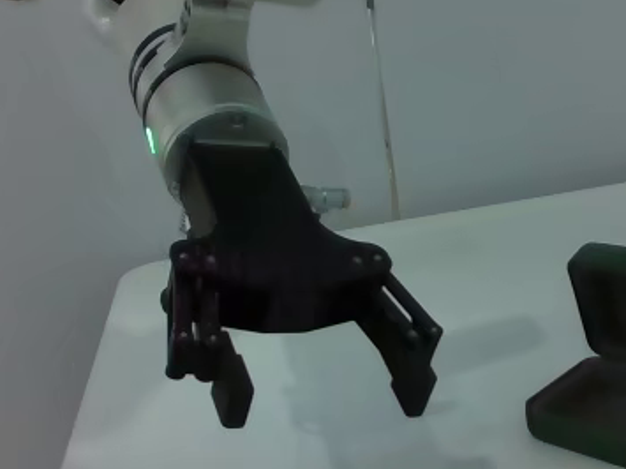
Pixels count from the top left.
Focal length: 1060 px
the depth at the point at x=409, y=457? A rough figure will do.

Around 499 mm.

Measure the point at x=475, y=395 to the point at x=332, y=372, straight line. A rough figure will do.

Around 84 mm.

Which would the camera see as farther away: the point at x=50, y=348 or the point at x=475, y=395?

The point at x=50, y=348.

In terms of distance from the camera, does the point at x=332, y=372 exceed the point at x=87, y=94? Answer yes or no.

No.

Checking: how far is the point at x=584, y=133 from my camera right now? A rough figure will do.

Around 793 mm.

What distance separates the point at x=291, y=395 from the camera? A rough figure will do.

Around 568 mm.

